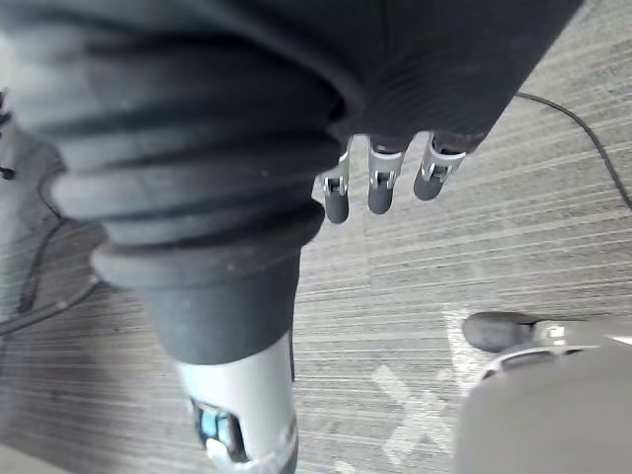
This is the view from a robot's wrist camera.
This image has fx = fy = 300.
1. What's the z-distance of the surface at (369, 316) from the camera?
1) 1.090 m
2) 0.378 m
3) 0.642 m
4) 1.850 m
3)
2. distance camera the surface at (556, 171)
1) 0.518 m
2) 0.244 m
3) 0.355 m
1)
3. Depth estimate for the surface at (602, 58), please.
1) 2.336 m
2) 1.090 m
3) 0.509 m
3)
